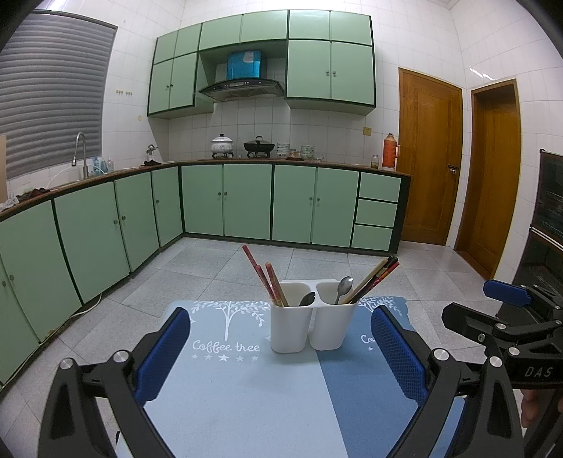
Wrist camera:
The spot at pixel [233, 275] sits 1.61m from the camera.
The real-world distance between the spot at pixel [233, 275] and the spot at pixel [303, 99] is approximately 1.60m.
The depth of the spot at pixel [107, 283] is 1.18m.
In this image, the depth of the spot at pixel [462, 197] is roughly 2.07m.
